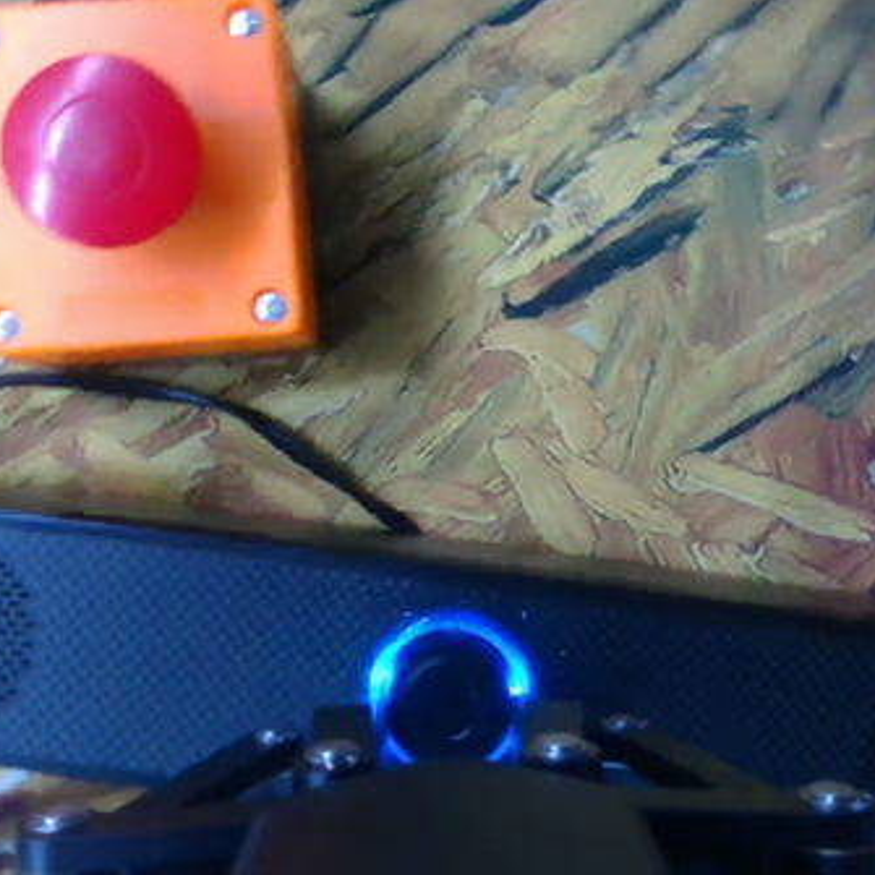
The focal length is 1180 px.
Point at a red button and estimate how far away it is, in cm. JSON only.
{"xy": [97, 131], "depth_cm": 23.0}
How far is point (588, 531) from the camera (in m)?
0.324
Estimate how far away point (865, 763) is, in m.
0.268
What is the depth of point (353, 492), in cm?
32.1
